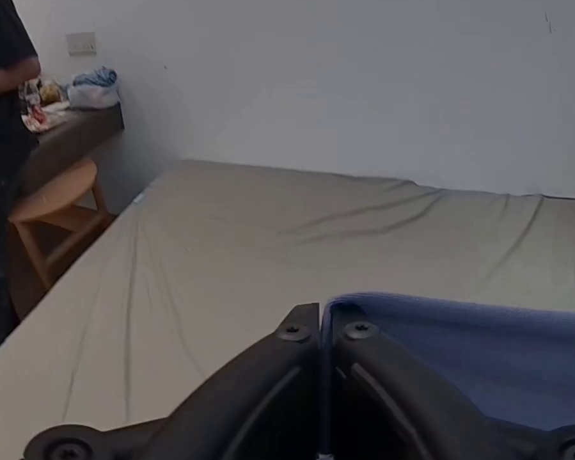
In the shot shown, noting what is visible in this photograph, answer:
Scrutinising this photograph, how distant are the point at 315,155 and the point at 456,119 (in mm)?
545

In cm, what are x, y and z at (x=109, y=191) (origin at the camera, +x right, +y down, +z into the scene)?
(-96.2, -16.8, 182.2)

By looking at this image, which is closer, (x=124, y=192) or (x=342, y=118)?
(x=342, y=118)

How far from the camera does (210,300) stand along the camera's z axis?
91.5 centimetres

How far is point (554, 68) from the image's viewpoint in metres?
0.920

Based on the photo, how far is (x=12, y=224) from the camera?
3.357 ft

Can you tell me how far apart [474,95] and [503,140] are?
0.209 metres

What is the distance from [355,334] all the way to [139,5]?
150.3 centimetres

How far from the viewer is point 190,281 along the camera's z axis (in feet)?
3.159

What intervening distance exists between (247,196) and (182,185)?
0.887 feet

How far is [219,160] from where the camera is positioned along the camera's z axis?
149.3 centimetres

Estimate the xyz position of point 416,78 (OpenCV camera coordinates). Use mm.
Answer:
(430, -494, 1083)

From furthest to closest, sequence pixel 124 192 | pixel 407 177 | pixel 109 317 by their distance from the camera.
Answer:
pixel 124 192 > pixel 407 177 > pixel 109 317

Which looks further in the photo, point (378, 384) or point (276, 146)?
point (276, 146)

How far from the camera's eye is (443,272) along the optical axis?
95.5 centimetres

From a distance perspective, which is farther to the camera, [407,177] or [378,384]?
[407,177]

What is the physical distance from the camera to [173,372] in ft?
2.444

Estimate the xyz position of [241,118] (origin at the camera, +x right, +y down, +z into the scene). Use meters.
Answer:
(-0.182, -0.422, 1.347)

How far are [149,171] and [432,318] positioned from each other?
1700 mm

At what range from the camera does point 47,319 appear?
821mm

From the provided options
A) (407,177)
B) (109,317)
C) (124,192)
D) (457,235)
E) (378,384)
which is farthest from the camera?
(124,192)

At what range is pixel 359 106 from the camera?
3.930 feet

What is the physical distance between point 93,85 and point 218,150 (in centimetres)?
60.9
